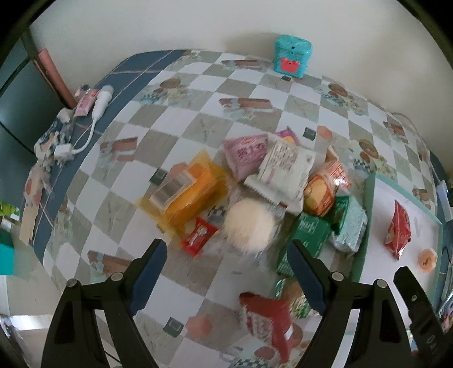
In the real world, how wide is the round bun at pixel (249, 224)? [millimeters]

Around 51 mm across.

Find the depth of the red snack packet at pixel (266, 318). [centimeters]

I'd estimate 11.1 cm.

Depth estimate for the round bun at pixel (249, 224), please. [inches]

Maybe 6.5 in.

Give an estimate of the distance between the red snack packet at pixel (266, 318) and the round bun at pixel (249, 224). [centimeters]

Close to 9.0 cm.

